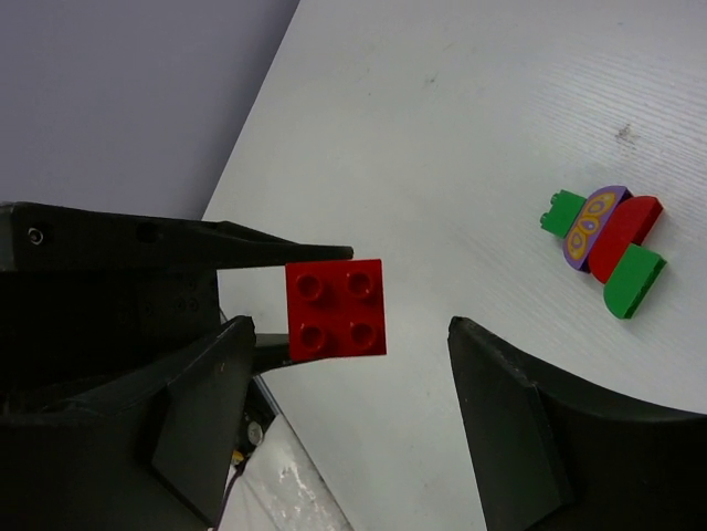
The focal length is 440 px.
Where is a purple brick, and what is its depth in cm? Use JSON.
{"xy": [600, 205], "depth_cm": 29.4}
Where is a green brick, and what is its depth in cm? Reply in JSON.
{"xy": [639, 266], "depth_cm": 27.6}
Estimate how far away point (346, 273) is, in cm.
14.1
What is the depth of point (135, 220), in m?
0.158
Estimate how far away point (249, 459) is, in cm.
57.5
